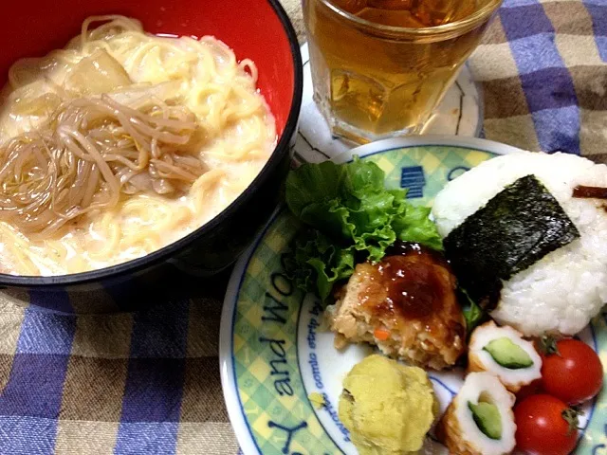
the grilled chicken patty width estimate = 55 millimetres
the red cherry tomato @ (572, 372) real width = 27 millimetres
grip width for the nori seaweed strip on rice ball @ (506, 238) = 32 millimetres
the green leaf lettuce grip opening = 60 millimetres
